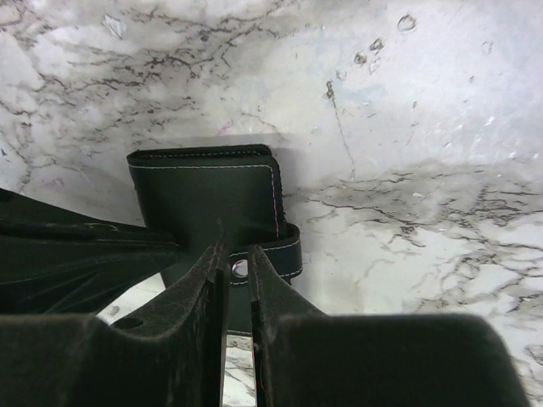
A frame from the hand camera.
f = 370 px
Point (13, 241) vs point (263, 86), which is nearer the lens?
Point (13, 241).
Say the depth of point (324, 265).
~192 millimeters.
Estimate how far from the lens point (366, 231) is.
~177 millimeters.
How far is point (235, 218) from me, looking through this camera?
~171 millimeters.
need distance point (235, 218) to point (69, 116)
~104 millimeters.
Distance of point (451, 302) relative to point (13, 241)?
~194 millimeters.
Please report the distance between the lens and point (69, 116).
~186 millimeters.
